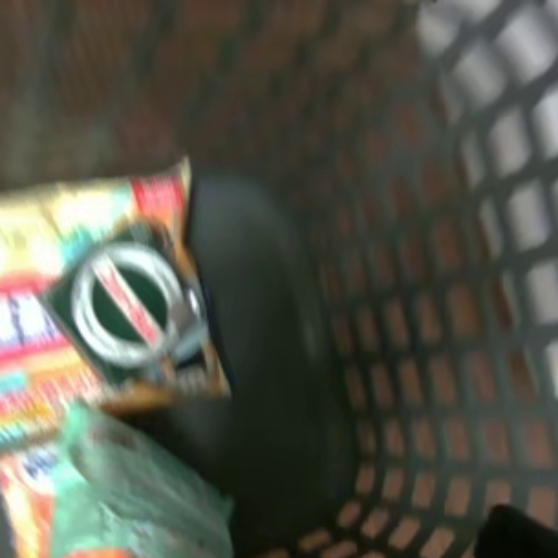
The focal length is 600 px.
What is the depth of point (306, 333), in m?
0.395
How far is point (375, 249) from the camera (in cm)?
34.6
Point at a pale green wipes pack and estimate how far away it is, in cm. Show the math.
Pixel: (139, 505)
Endpoints: (53, 476), (229, 539)
Apparent span = √((229 - 53)² + (539 - 476)²) = 187 px
Physical span ≈ 9.8 cm
Depth = focal length × physical span / apparent span = 600 × 9.8 / 187 = 31.4 cm
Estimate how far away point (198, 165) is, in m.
0.340
